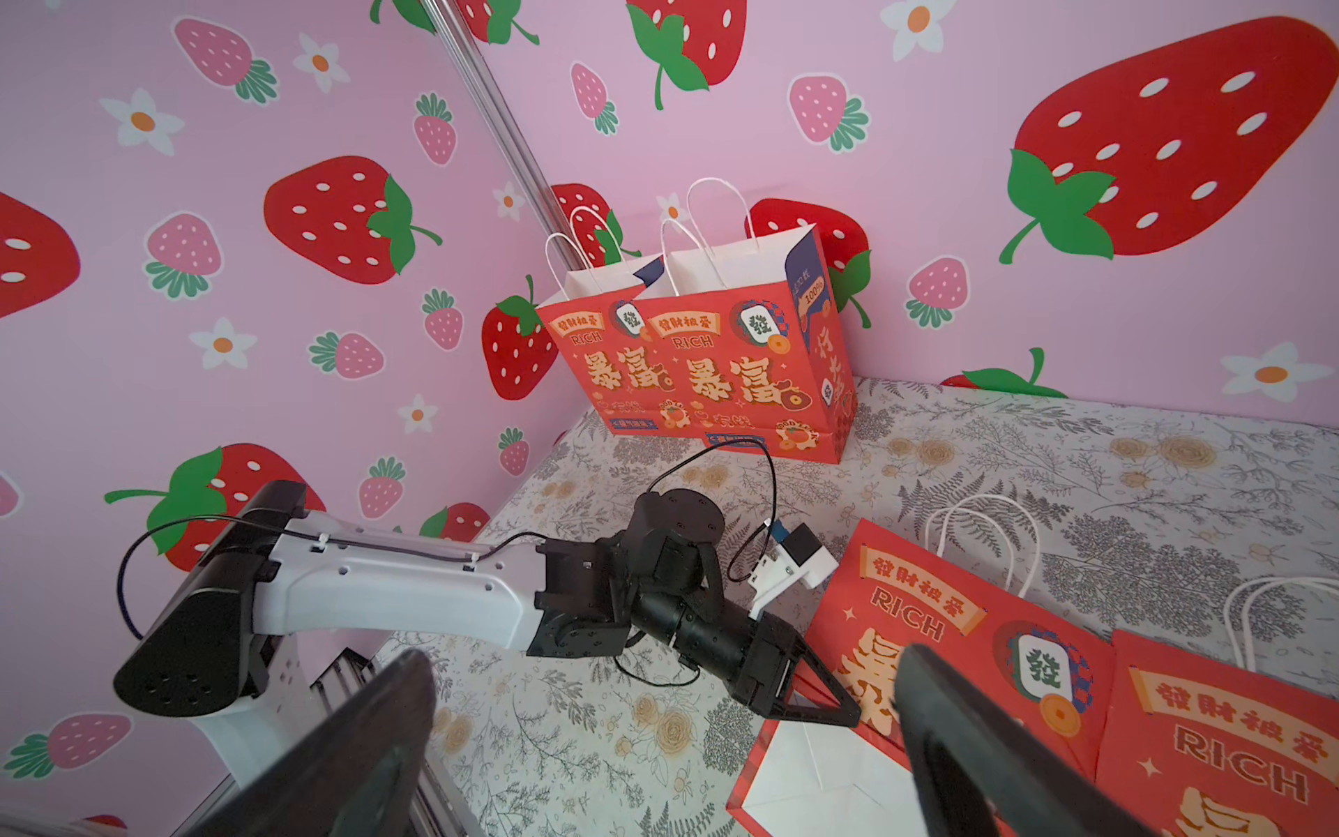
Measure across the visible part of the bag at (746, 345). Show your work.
Physical size: about 26.6 cm
Endpoints: (723, 246), (770, 449)
Size in pixels = sqrt((770 - 723)^2 + (449 - 246)^2) = 208 px
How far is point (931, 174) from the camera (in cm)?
50.3
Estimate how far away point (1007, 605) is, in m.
0.422
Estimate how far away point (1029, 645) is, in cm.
40.4
